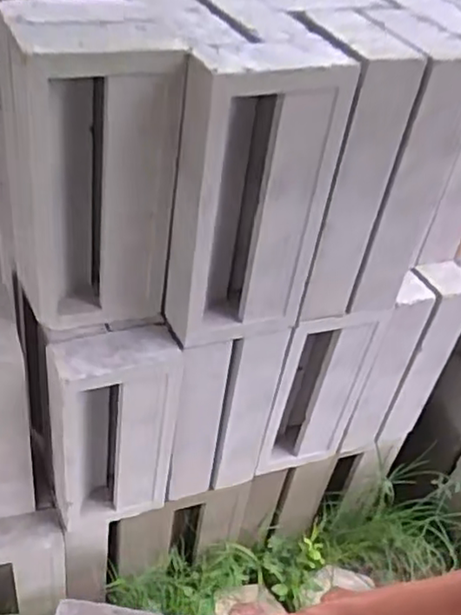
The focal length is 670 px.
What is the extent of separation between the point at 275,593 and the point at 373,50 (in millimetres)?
1126

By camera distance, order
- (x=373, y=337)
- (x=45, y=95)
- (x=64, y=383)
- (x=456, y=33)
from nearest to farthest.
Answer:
(x=45, y=95) → (x=64, y=383) → (x=456, y=33) → (x=373, y=337)

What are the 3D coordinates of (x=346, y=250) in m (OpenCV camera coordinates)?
(0.180, -0.078, 1.130)

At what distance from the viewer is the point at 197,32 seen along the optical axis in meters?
0.969

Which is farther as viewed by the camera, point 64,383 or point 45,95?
point 64,383

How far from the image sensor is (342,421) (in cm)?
142.2

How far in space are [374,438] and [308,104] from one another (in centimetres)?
82.5

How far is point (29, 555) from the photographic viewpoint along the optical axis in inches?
45.75

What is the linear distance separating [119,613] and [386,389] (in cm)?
109.4

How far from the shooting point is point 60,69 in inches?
32.74

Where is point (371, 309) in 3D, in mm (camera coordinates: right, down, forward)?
(244, 14, 1230)

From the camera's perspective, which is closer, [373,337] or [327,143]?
[327,143]

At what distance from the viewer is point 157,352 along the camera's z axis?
3.460ft

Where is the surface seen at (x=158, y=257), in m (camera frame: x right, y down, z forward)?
(-0.116, -0.070, 1.079)

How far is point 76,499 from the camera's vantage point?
115.1 centimetres

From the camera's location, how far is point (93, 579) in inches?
51.30

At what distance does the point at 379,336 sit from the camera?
4.225ft

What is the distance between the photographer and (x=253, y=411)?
1.260 m

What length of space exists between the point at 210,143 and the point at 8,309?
0.429 metres

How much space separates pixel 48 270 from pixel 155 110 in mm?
312

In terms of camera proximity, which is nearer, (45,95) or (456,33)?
(45,95)

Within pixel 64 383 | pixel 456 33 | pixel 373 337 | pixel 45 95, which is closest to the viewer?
pixel 45 95

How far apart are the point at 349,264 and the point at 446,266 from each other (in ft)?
1.066
